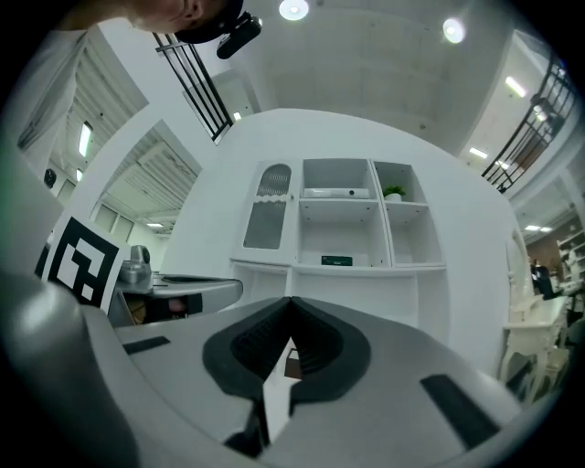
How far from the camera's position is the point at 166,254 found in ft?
3.393

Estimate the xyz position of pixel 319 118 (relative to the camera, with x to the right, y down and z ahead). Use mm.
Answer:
(334, -1460, 1470)

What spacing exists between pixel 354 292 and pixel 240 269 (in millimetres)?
585

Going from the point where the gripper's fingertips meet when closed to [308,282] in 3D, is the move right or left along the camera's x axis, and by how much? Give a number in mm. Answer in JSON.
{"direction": "right", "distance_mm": 87}

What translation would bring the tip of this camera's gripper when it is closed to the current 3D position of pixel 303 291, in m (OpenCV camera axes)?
(0.057, 0.263, 0.592)

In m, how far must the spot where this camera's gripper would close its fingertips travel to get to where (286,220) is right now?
0.512

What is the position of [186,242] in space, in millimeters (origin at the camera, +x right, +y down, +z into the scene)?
(-931, 95, 1020)

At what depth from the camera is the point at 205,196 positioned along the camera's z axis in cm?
121.0

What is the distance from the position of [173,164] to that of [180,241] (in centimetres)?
157.8

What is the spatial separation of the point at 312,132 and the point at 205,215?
138.9 cm

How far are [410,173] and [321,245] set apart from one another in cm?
70.7

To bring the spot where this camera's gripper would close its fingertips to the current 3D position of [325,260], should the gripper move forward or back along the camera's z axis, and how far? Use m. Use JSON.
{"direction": "forward", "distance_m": 0.555}

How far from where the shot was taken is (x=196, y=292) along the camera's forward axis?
3.95 inches

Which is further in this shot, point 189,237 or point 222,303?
point 189,237

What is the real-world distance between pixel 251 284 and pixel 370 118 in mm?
4157

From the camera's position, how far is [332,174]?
83.1cm

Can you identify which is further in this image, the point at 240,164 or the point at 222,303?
the point at 240,164

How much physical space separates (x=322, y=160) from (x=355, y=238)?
1.634ft

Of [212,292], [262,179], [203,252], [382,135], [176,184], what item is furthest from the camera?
[176,184]

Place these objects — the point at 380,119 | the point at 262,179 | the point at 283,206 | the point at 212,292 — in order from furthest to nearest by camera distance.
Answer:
1. the point at 380,119
2. the point at 262,179
3. the point at 283,206
4. the point at 212,292

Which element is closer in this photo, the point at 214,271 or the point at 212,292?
the point at 212,292

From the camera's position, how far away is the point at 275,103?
2809mm

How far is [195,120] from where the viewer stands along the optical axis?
1.200 meters

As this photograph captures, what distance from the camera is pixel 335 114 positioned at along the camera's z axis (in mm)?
1465

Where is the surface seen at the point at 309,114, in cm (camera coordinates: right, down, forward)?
(22.0, -162.2, 157.1)

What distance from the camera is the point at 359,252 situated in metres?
0.725

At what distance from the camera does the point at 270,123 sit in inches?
64.25
